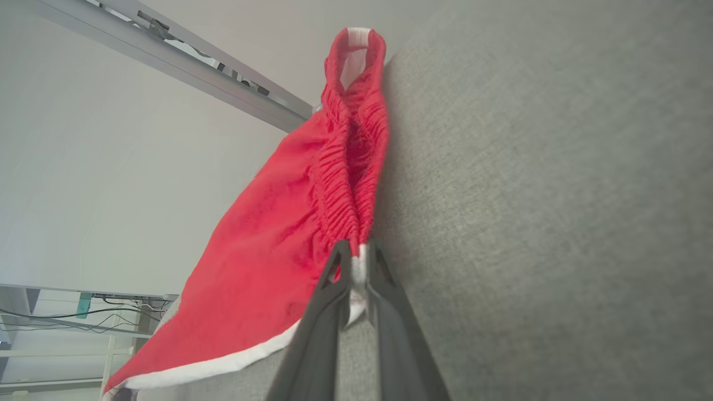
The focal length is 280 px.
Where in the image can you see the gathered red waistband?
(345, 184)

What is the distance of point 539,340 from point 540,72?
0.340 feet

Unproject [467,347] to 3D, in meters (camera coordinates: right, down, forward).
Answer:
(0.041, 0.054, 0.098)

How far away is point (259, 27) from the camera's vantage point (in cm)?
34.3

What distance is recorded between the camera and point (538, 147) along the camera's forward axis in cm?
10.4

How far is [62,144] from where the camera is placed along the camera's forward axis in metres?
0.426

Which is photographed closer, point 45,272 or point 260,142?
point 260,142

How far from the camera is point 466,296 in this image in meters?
0.105

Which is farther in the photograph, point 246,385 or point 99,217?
point 99,217

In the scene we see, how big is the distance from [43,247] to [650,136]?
40.51 inches

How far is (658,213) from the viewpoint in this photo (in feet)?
0.242

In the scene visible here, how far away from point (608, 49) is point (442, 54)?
0.274 feet

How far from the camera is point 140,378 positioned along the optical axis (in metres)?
0.212

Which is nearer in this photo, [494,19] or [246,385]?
[494,19]

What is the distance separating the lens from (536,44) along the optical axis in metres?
0.119

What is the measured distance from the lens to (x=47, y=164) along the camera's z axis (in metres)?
0.450

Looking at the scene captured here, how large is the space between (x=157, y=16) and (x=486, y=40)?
0.369 meters

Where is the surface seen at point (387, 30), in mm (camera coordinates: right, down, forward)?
(45, -228, 371)
